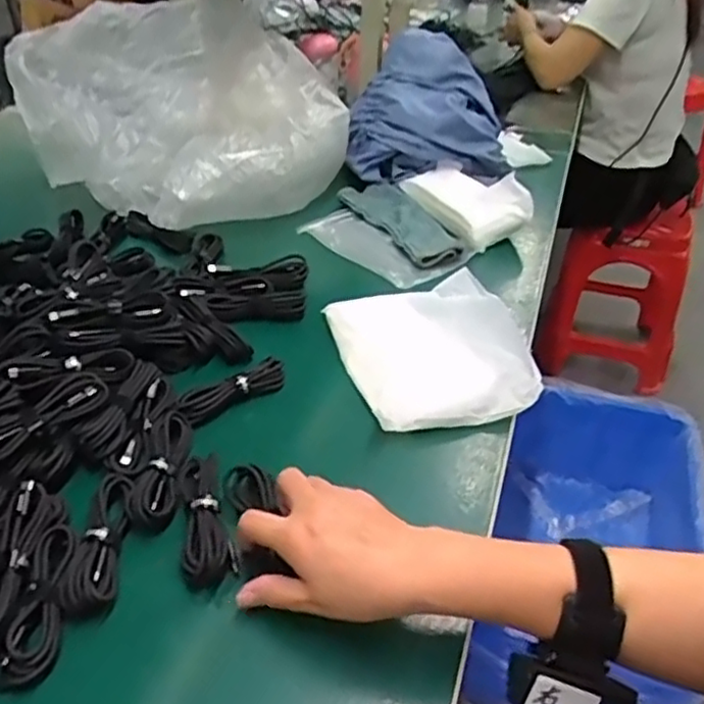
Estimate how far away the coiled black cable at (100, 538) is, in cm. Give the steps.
Edges: (130, 479), (74, 620)
Real span: about 10.8 cm
Apparent span = sqrt((130 - 74)^2 + (620 - 479)^2) = 152 px
Focal length: about 690 px
Depth = focal length * real span / apparent span = 690 * 10.8 / 152 = 49.0 cm
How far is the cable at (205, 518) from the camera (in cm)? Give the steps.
Edges: (193, 456), (213, 589)
Real span: about 9.8 cm
Apparent span = sqrt((213 - 193)^2 + (589 - 456)^2) = 134 px
Depth = focal length * real span / apparent span = 690 * 9.8 / 134 = 50.5 cm
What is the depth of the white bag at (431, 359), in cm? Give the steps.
Edges: (350, 379), (524, 332)
Real span: about 17.6 cm
Apparent span = sqrt((524 - 350)^2 + (379 - 332)^2) = 180 px
Depth = focal length * real span / apparent span = 690 * 17.6 / 180 = 67.5 cm
